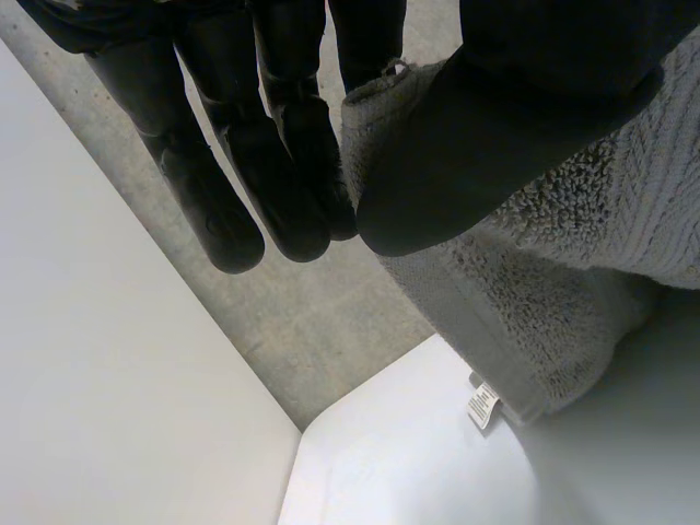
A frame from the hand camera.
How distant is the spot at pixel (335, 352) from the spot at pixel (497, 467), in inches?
14.0 inches
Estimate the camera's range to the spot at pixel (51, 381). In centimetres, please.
33.0 centimetres
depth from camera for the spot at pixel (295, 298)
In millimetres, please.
622 millimetres
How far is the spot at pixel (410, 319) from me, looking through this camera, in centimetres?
62.0 centimetres
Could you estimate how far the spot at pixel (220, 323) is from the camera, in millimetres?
628 millimetres
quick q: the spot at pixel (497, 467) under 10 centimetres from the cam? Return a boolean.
false
